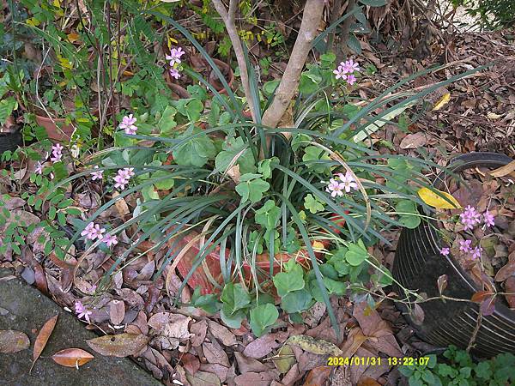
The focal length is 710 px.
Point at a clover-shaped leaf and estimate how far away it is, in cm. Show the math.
Pixel: (251, 187)
Endpoints: (236, 190), (269, 183)
Apparent size = √((269 - 236)² + (190 - 183)²) = 34 px
Physical size ≈ 5.1 cm
Distance = focal length · physical size / apparent size = 710 · 5.1 / 34 = 106.5 cm
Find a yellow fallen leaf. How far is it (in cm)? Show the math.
Pixel: (438, 199)
Endpoints: (417, 192), (460, 206)
Apparent size = √((460 - 417)² + (206 - 192)²) = 45 px
Physical size ≈ 7.3 cm
Distance = focal length · physical size / apparent size = 710 · 7.3 / 45 = 115.2 cm
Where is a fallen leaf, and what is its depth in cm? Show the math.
Pixel: (118, 345)
Endpoints: (87, 345), (148, 342)
Apparent size = √((148 - 87)² + (345 - 342)²) = 61 px
Physical size ≈ 10.8 cm
Distance = focal length · physical size / apparent size = 710 · 10.8 / 61 = 125.7 cm
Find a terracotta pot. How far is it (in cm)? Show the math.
Pixel: (215, 269)
Endpoints: (178, 266), (320, 257)
Apparent size = √((320 - 178)² + (266 - 257)²) = 142 px
Physical size ≈ 24.2 cm
Distance = focal length · physical size / apparent size = 710 · 24.2 / 142 = 121.0 cm
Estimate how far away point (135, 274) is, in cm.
136.5
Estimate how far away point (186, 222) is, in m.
1.138
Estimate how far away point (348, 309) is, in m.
1.347
